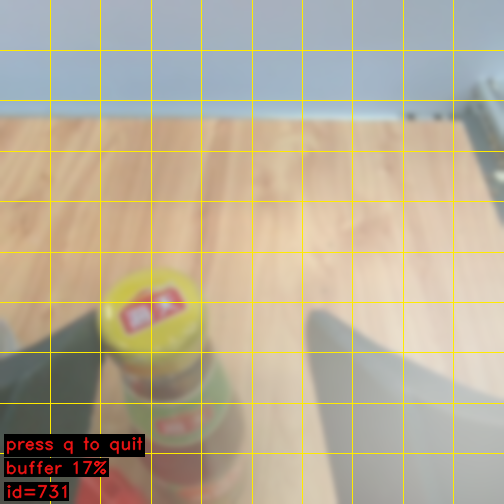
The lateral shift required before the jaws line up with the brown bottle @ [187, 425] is 0.006 m to the left.
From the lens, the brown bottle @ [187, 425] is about 0.164 m away.
